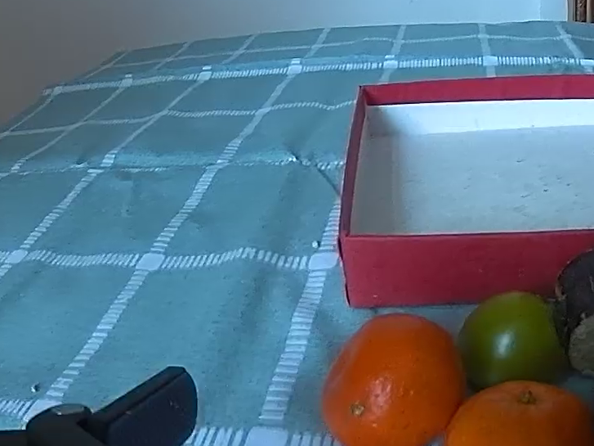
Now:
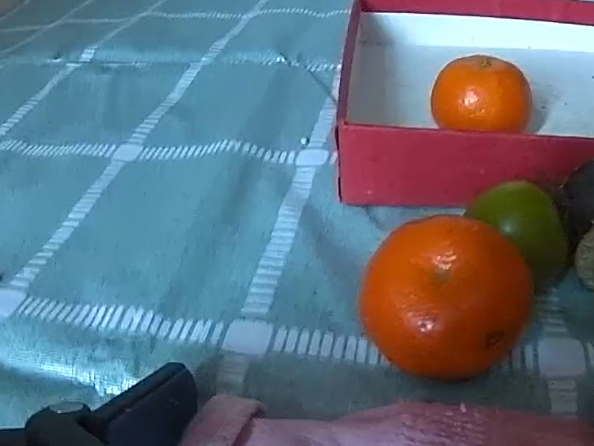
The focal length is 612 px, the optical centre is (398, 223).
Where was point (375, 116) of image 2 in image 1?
[378, 223]
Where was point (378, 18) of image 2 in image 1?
[385, 110]
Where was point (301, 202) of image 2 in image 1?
[313, 308]
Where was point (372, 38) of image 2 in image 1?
[379, 130]
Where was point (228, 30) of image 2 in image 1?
[242, 129]
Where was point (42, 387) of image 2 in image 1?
out of view
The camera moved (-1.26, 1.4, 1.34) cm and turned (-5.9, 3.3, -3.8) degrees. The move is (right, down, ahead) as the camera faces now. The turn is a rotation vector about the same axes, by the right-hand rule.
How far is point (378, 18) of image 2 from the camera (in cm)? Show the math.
Same point in image 1: (385, 110)
Lens distortion: too large to triangulate
Depth ~ 35.8 cm
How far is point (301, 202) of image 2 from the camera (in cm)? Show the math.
Same point in image 1: (313, 308)
Lens distortion: small
Without the rotation = (313, 308) rotated by (5.9, -3.3, 3.8) degrees = (274, 238)
Shift in y = 238 - 202 = 36 px
Pixels from centre = 238 - 223 = 15 px
Depth = (focal length * move down - pixels from centre * move ahead) / shift = (612 * 1.4 - 15 * 1.34) / 36 = (856.8 - 20.1) / 36 = 836.7 / 36 = 23.2 cm
